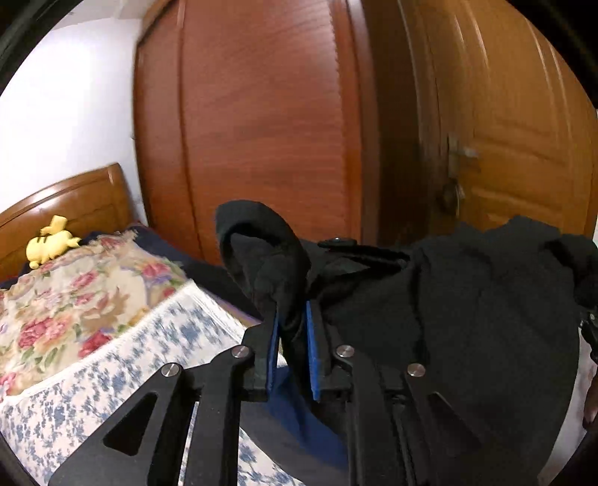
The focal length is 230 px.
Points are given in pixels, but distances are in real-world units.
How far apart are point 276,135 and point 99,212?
147.4 cm

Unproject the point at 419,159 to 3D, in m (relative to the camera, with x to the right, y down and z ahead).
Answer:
(0.458, -0.337, 0.699)

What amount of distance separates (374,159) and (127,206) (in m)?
1.683

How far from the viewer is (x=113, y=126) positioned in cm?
112.3

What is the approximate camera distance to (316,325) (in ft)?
0.325

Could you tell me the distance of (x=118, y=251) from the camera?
0.953 metres

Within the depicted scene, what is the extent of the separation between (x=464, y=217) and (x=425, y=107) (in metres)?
0.437

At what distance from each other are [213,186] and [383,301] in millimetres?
673

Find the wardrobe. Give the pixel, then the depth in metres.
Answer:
(262, 123), 0.487 metres

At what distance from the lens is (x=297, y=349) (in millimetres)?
121

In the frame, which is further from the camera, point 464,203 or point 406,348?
point 464,203

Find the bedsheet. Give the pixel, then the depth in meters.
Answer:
[123, 359], 0.388 meters

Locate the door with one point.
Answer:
(516,123)

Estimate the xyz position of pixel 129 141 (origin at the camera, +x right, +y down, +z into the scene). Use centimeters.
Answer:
(-123.3, -84.0, 127.9)

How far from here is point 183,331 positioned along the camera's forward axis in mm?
463

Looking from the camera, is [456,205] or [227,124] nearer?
[227,124]

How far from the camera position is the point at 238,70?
1.502 feet

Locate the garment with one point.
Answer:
(467, 318)

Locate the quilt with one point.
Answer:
(75, 295)

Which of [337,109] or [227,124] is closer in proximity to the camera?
[337,109]

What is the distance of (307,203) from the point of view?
0.500 m

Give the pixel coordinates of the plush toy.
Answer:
[51,243]

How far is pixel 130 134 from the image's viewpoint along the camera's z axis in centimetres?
125.9
